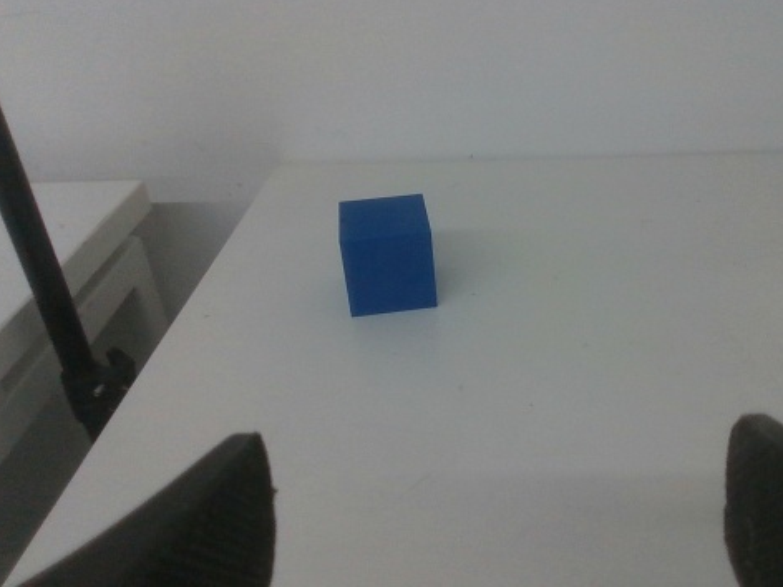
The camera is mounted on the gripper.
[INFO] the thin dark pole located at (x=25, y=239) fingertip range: 42.6 centimeters
